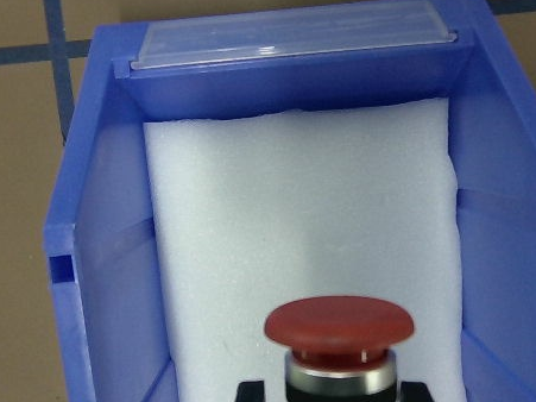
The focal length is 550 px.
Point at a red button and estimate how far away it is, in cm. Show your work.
Location: (329, 332)
Opposite edges: (265, 332), (412, 332)
Size in the image = 412 - 265 = 147 px
Physical size ≈ 3.9 cm
Distance = focal length * physical size / size in the image = 550 * 3.9 / 147 = 14.6 cm
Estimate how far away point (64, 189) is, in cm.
21.5
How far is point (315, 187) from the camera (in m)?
0.31
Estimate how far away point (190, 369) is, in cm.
32.1
